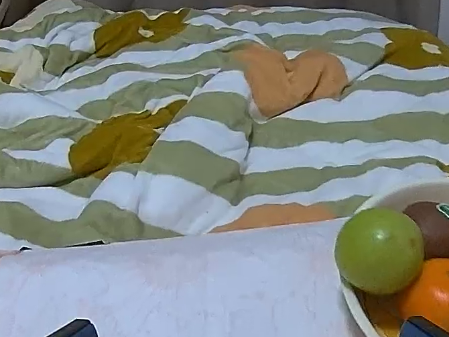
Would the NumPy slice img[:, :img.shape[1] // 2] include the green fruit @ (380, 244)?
No
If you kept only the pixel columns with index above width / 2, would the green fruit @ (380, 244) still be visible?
Yes
